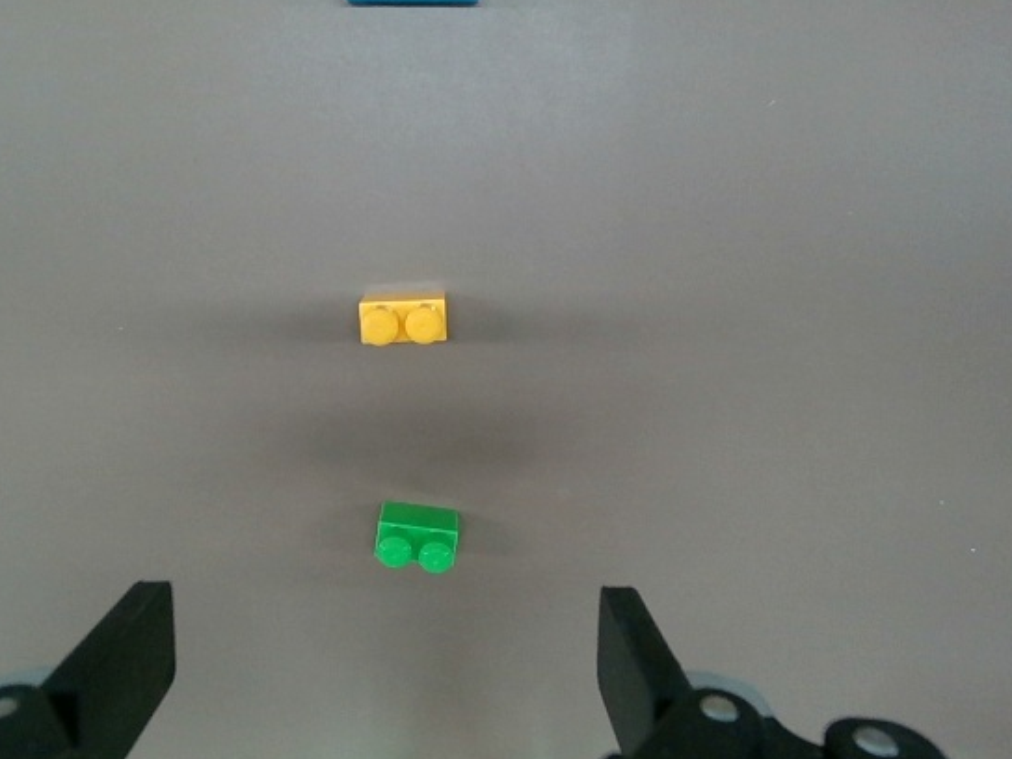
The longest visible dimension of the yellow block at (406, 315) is 0.060 metres.
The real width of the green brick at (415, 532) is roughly 0.060 metres.
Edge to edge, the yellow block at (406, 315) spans 0.033 metres.
